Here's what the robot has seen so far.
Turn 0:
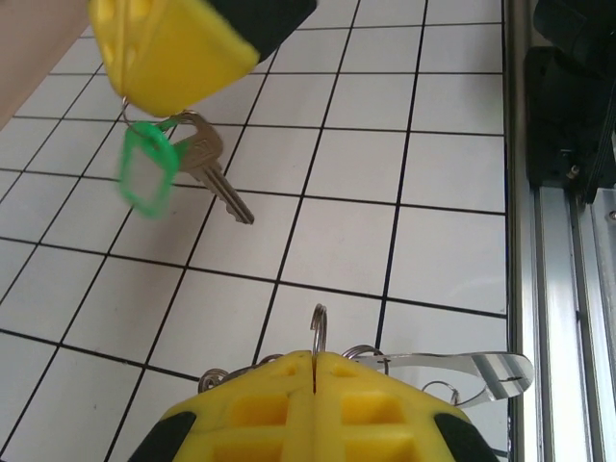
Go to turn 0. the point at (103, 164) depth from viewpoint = 49.3 centimeters
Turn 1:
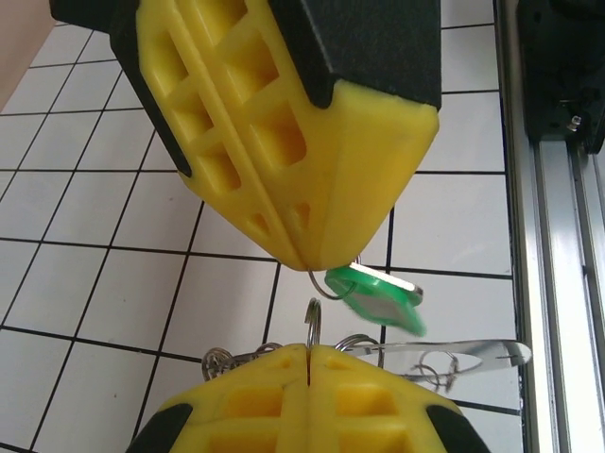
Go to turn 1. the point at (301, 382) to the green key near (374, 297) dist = 3.1 centimeters
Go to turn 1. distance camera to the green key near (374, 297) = 9.3 centimeters
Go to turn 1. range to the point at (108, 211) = 43.4 centimeters
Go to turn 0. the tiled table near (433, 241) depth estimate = 35.3 centimeters
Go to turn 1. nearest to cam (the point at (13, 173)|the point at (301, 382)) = the point at (301, 382)
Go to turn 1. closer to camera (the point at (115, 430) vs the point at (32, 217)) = the point at (115, 430)
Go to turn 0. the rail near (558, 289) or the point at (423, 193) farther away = the point at (423, 193)
